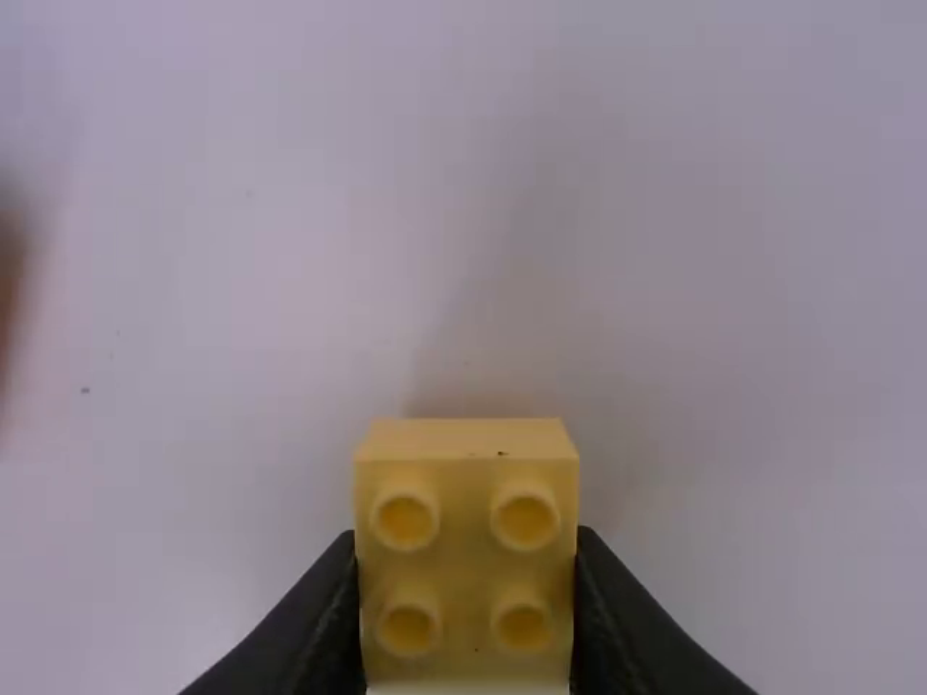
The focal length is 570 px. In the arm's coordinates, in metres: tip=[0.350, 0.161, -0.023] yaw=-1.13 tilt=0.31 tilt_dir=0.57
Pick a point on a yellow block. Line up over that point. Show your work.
Yellow block: at (467, 581)
Spot straight below the gripper: (469, 562)
Error right in the picture ≈ 0.000 m
Error up in the picture ≈ 0.005 m, ignoring height (the point only appears below the landing spot because of the viewpoint)
Picture right, in the arm's axes = (cos(yaw), sin(yaw)) = (cos(-1.13), sin(-1.13)) = (0.427, -0.904)
Picture up, in the arm's axes = (-sin(yaw), cos(yaw)) = (0.904, 0.427)
Move = error right × picture right + error up × picture up = 0.000 × (0.427, -0.904) + 0.005 × (0.904, 0.427) = (0.005, 0.002) m
New position = tip + move = (0.350, 0.161) + (0.005, 0.002) = (0.355, 0.163) m
Distance to move = √(0.005² + 0.002²) = 0.005 m
Lined up already (within 0.02 m)? 0.005 < 0.02, so yes
